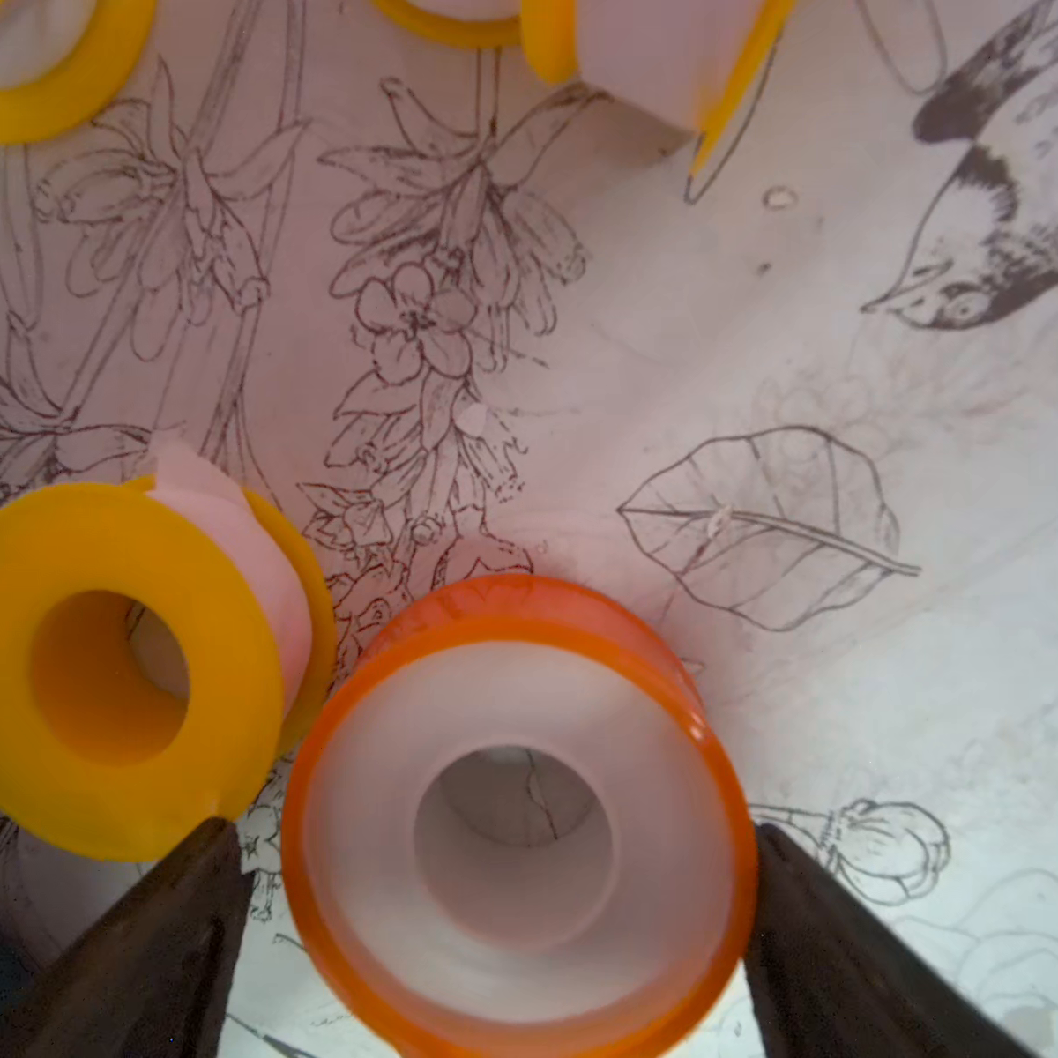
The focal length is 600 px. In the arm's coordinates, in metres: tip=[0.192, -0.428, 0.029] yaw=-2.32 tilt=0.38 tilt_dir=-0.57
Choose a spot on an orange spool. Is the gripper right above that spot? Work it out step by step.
Orange spool: at (513, 826)
Where the gripper would land: (499, 797)
Error right in the image ≈ 0.003 m
Error up in the image ≈ -0.004 m
Image right, in the arm's axes = (cos(yaw), sin(yaw)) = (cos(-2.32), sin(-2.32)) = (-0.681, -0.732)
Image up, in the arm's axes = (-sin(yaw), cos(yaw)) = (0.732, -0.681)
Move = error right × image right + error up × image up = 0.003 × (-0.681, -0.732) + (-0.004) × (0.732, -0.681) = (-0.005, 0.001) m
Goal = tip + move = (0.192, -0.428) + (-0.005, 0.001) = (0.187, -0.427) m
Distance to move = √((-0.005)² + 0.001²) = 0.005 m
Lined up (within 0.02 m)? 0.005 < 0.02, so yes
